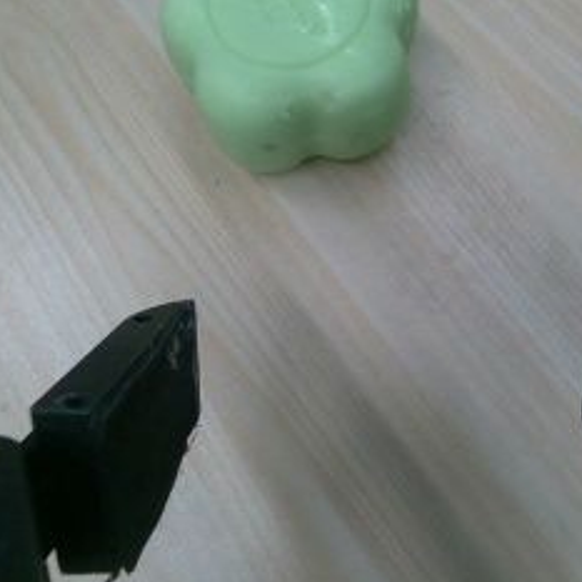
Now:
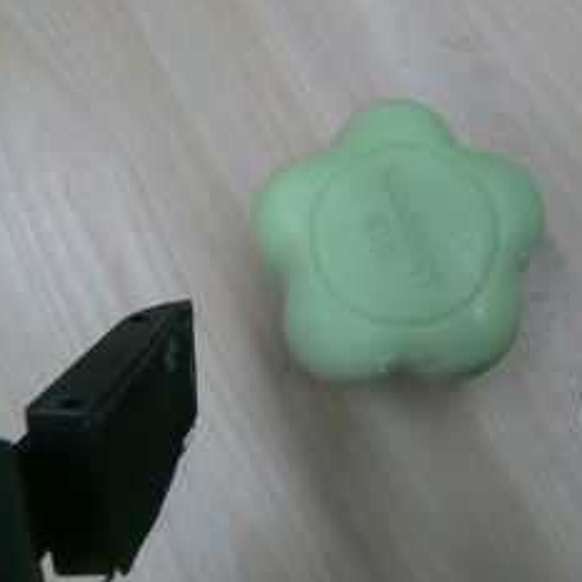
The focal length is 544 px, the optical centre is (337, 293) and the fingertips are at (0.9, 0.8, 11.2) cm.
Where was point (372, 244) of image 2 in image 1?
[262, 8]
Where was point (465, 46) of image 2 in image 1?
out of view
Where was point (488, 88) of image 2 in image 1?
out of view
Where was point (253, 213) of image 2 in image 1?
[160, 18]
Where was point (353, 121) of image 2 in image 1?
out of view
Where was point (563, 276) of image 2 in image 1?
[461, 73]
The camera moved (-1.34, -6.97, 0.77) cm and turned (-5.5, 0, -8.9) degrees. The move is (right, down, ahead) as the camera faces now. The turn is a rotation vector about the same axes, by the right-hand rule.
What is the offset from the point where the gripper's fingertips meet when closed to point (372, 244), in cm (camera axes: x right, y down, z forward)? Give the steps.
In image 1: (262, 8)
Lens distortion: small
Corrected for the turn = (262, 8) rotated by (5.5, 0, 8.9) degrees = (309, -71)
Parallax in y = -71 - 244 = -315 px
Pixels from centre = -71 - 293 = -364 px
Depth = (focal length × move down - pixels from centre × move ahead) / parallax = (544 × (-6.97) - (-364) × 0.77) / (-315) = (-3791.68 - (-280.28)) / (-315) = -3511.4 / (-315) = 11.1 cm
Right of the camera = (x - centre x) × depth / focal length = (372 - 337) × 11.1 / 544 = 0.7 cm
Down from the camera = (y - centre y) × depth / focal length = (244 - 293) × 11.1 / 544 = -1.0 cm
From the fingertips = (right, down, depth) - fingertips = (0.7, -1.0, 11.1) - (0.9, 0.8, 11.2) = (-0.2, -1.8, -0.1) cm
Between the fingers? maybe
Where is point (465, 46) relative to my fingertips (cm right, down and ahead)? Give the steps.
In image 1: out of view, so can't triangulate
Depth by eye ≈ 15.4 cm
Right of the camera = (x - centre x) × depth / focal length = (465 - 337) × 15.4 / 544 = 3.6 cm
Down from the camera = (y - centre y) × depth / focal length = (46 - 293) × 15.4 / 544 = -7.0 cm
From the fingertips = (right, down, depth) - fingertips = (3.6, -7.0, 15.4) - (0.9, 0.8, 11.2) = (2.7, -7.8, 4.2) cm
Between the fingers? no
